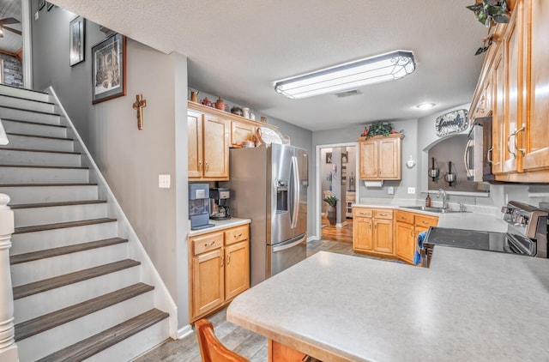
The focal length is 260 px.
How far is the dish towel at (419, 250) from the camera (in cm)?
235.7
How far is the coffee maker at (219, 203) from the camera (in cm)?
311.1
